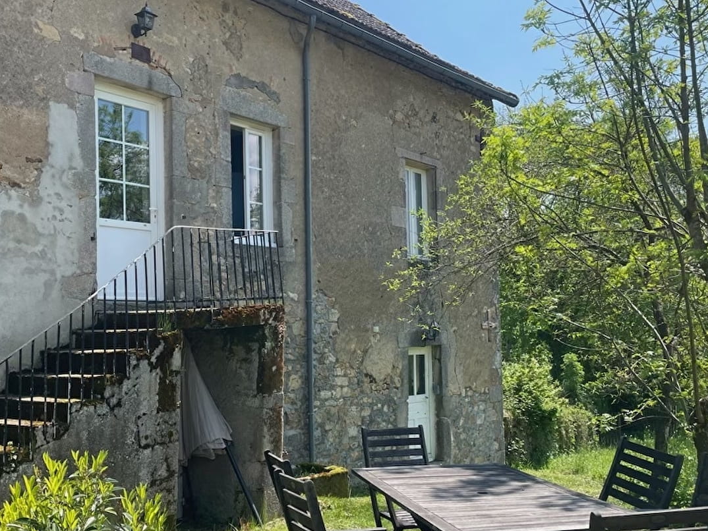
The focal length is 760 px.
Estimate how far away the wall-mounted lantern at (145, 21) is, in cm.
685.2
